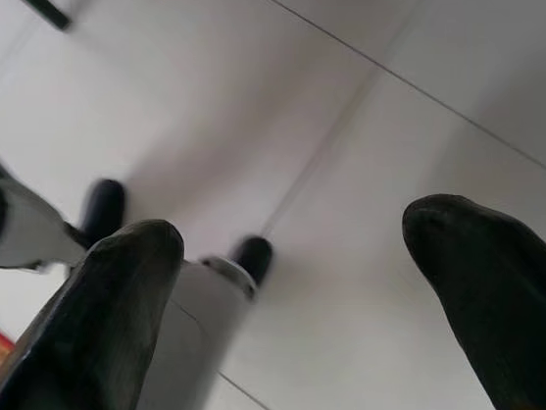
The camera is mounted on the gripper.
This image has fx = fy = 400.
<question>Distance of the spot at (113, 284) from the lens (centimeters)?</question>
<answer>Maybe 6.5 cm.</answer>
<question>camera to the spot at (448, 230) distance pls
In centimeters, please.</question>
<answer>About 8.3 cm.</answer>
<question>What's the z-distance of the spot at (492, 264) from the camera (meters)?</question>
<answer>Approximately 0.071 m.</answer>
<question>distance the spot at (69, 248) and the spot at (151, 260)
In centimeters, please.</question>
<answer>It comes to 49.6 cm.</answer>
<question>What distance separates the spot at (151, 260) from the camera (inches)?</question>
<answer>3.1 in, roughly.</answer>
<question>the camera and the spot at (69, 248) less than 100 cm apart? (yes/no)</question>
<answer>yes</answer>
